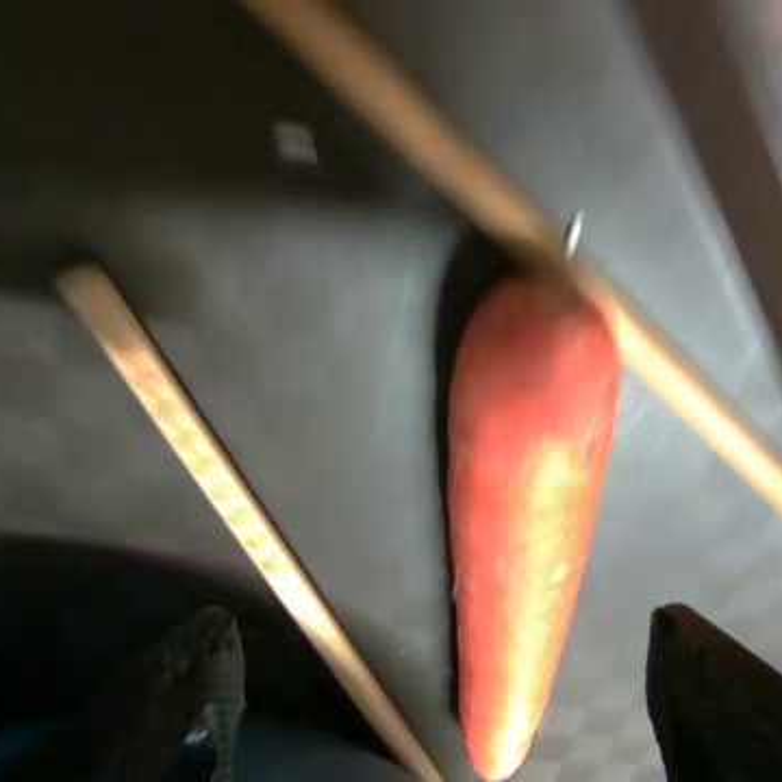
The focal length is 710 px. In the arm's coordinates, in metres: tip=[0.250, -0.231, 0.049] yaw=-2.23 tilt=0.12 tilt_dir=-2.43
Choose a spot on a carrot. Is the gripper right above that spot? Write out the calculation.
Carrot: at (533, 402)
Spot straight below the gripper: (407, 424)
Error right in the image ≈ 0.021 m
Error up in the image ≈ 0.016 m
Image right, in the arm's axes = (cos(yaw), sin(yaw)) = (cos(-2.23), sin(-2.23)) = (-0.612, -0.790)
Image up, in the arm's axes = (-sin(yaw), cos(yaw)) = (0.790, -0.612)
Move = error right * image right + error up * image up = 0.021 * (-0.612, -0.790) + 0.016 * (0.790, -0.612) = (0.000, -0.026) m
New position = tip + move = (0.250, -0.231) + (0.000, -0.026) = (0.250, -0.257) m
Length of the move = sqrt(0.000^2 + (-0.026)^2) = 0.026 m
Lined up (within 0.02 m)? 0.026 >= 0.02, so no
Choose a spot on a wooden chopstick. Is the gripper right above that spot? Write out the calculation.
Wooden chopstick: at (331, 42)
Spot straight below the gripper: (407, 424)
Error right in the image ≈ -0.011 m
Error up in the image ≈ 0.071 m
Image right, in the arm's axes = (cos(yaw), sin(yaw)) = (cos(-2.23), sin(-2.23)) = (-0.612, -0.790)
Image up, in the arm's axes = (-sin(yaw), cos(yaw)) = (0.790, -0.612)
Move = error right * image right + error up * image up = -0.011 * (-0.612, -0.790) + 0.071 * (0.790, -0.612) = (0.063, -0.035) m
New position = tip + move = (0.250, -0.231) + (0.063, -0.035) = (0.313, -0.266) m
Length of the move = sqrt(0.063^2 + (-0.035)^2) = 0.072 m
Lined up (within 0.02 m)? 0.072 >= 0.02, so no
